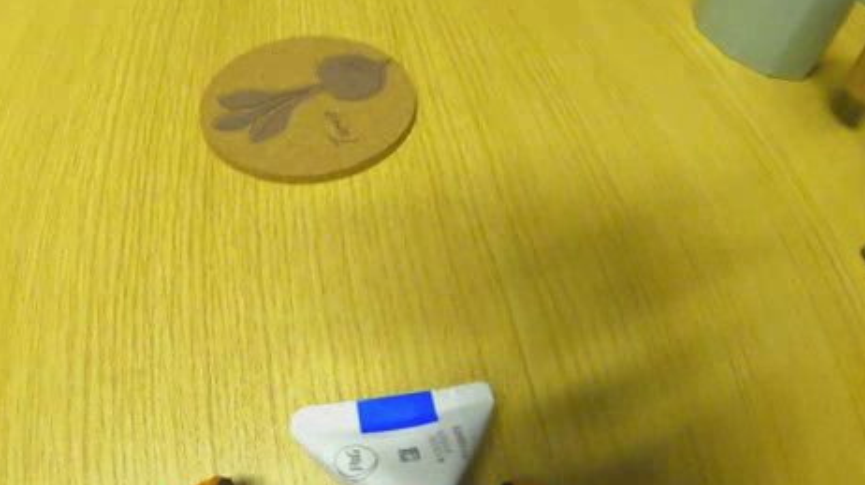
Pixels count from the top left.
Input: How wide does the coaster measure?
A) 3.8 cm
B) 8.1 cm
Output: B) 8.1 cm
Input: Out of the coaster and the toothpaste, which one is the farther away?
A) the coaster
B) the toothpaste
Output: A) the coaster
